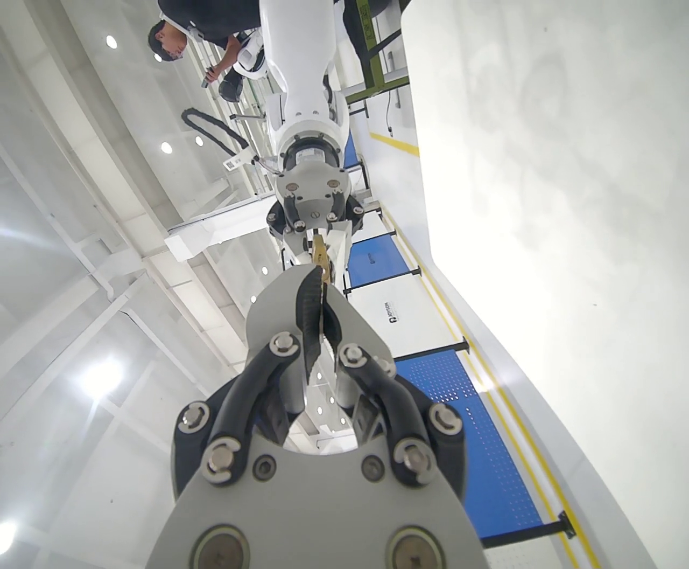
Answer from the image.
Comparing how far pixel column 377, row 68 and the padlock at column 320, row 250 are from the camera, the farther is pixel column 377, row 68.
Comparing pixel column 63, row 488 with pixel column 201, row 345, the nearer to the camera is pixel column 63, row 488.
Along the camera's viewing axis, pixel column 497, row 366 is 1.95 meters out.
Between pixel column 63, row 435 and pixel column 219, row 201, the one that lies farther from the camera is pixel column 219, row 201.
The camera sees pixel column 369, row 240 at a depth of 4.84 meters.
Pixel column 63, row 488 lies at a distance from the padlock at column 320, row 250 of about 3.84 meters.
